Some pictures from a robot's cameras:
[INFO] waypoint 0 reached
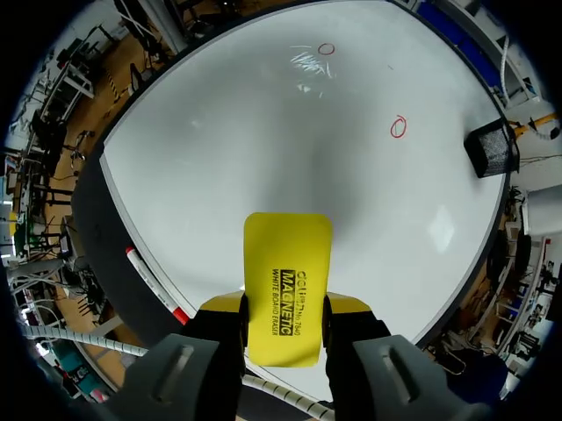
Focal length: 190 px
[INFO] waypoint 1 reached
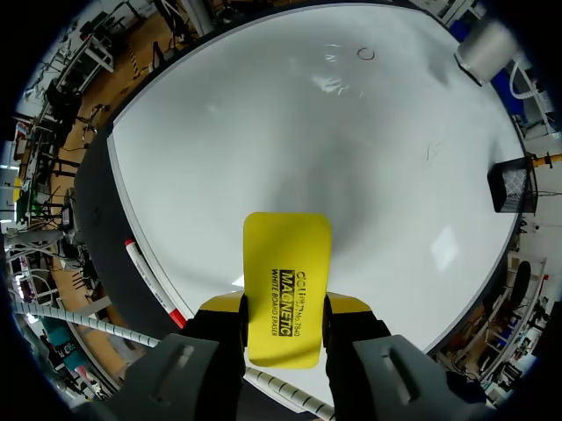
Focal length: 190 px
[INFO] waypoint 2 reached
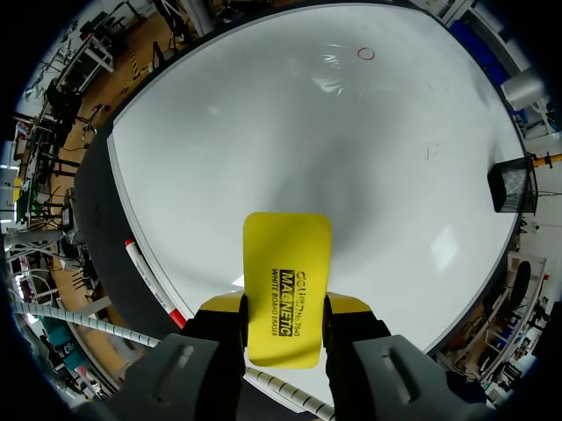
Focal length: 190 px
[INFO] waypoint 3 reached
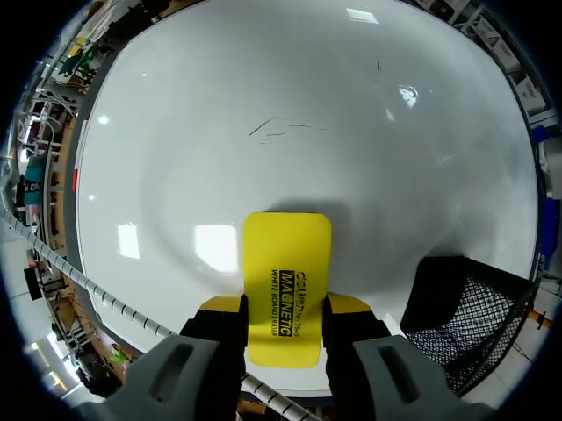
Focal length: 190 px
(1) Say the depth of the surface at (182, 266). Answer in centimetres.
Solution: 13.8 cm
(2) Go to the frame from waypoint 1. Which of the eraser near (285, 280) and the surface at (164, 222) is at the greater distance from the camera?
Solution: the surface at (164, 222)
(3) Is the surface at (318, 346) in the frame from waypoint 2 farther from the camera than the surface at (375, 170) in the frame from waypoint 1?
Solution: no
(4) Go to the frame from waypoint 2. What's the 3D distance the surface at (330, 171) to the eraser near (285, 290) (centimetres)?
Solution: 11.7 cm
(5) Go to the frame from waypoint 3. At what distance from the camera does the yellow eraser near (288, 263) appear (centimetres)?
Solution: 9.1 cm
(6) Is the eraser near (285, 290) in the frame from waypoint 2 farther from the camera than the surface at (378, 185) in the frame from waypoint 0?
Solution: no
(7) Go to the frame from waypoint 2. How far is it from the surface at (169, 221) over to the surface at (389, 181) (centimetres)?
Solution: 23.5 cm
